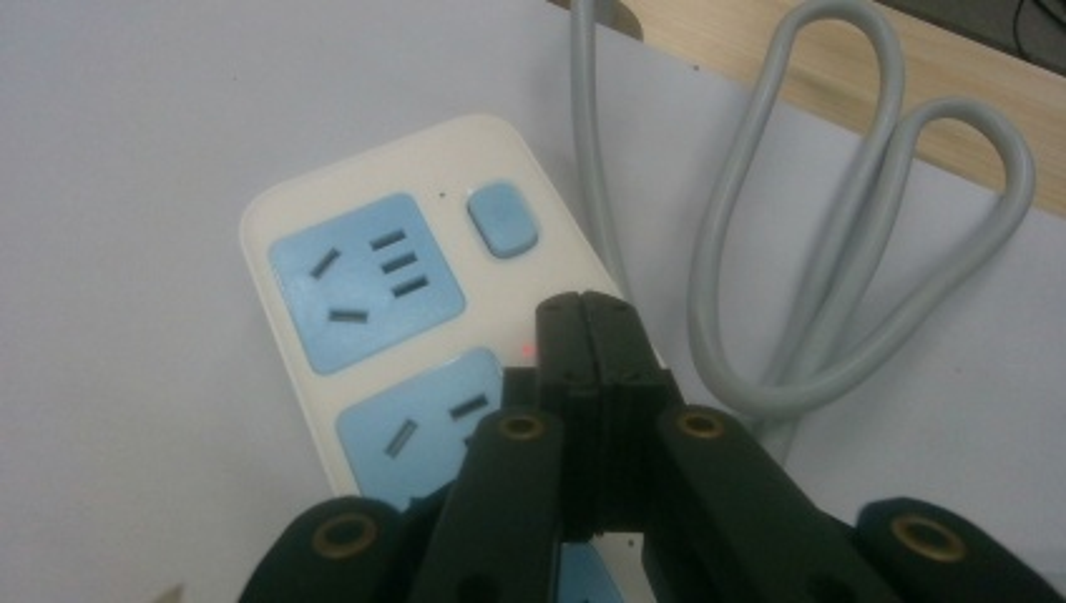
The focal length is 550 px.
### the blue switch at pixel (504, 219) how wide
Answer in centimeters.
1.3 cm

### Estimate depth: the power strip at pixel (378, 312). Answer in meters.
0.117 m

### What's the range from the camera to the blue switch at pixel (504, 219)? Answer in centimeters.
12.2 cm

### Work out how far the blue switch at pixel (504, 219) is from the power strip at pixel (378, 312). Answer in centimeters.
3.4 cm

